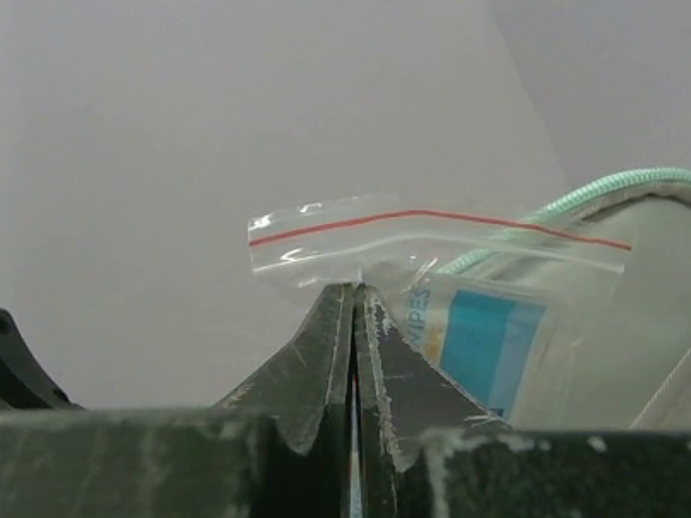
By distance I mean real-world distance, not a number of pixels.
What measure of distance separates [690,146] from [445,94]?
239 millimetres

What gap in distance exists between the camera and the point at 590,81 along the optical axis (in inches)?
25.07

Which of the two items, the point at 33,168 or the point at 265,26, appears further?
the point at 265,26

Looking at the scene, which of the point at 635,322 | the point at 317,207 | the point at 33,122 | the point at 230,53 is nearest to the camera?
the point at 635,322

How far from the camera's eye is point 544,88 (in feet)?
2.281

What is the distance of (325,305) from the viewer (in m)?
0.129

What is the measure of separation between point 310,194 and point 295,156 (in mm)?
38

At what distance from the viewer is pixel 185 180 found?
0.592 meters

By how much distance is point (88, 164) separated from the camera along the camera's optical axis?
559 mm

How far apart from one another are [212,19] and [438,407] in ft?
1.874

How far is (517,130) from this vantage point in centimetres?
72.8

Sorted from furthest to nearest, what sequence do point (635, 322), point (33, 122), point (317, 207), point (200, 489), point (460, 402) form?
point (317, 207) → point (33, 122) → point (635, 322) → point (460, 402) → point (200, 489)

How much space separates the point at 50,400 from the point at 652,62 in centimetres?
55.0

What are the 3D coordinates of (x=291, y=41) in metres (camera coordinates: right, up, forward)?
(-0.050, 0.203, 0.619)

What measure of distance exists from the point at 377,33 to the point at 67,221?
0.337 metres

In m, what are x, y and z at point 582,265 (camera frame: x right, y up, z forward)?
(0.077, -0.002, 0.217)

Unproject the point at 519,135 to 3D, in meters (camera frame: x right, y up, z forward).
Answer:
(0.191, 0.135, 0.729)

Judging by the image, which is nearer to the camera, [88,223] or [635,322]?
[635,322]

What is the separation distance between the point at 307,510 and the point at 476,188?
68.3cm

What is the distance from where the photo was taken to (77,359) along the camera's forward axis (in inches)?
22.34

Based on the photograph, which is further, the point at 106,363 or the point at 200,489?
the point at 106,363

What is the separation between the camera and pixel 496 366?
6.98 inches

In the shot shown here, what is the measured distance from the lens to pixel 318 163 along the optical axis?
640 millimetres
